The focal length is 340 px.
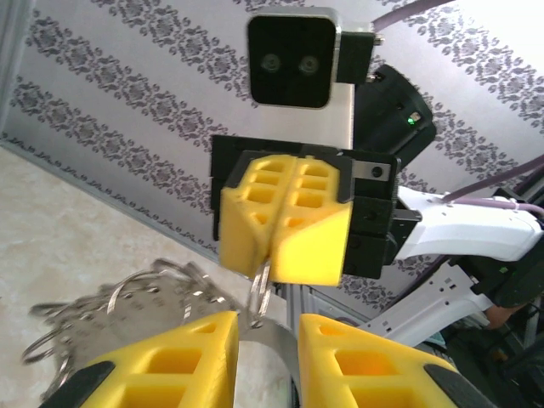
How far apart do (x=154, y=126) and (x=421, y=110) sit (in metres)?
0.579

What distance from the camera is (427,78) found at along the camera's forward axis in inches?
24.41

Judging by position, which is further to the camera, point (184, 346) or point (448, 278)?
point (448, 278)

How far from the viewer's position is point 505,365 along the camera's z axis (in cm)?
297.1

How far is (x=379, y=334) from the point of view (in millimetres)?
489

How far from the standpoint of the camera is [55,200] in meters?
0.601

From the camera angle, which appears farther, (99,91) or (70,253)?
(99,91)

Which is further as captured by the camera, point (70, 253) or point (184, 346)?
point (70, 253)

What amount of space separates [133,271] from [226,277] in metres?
0.197

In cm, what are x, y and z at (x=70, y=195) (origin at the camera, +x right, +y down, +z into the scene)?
(-37.3, -2.2, 63.1)

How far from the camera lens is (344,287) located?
848 millimetres

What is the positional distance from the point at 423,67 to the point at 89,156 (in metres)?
0.700

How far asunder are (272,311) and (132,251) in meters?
0.307

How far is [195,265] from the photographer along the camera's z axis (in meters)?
0.679

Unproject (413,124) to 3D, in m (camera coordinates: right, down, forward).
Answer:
(0.103, -0.058, 0.234)

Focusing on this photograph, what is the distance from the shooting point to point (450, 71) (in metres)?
0.613

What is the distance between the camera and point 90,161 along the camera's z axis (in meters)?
0.728
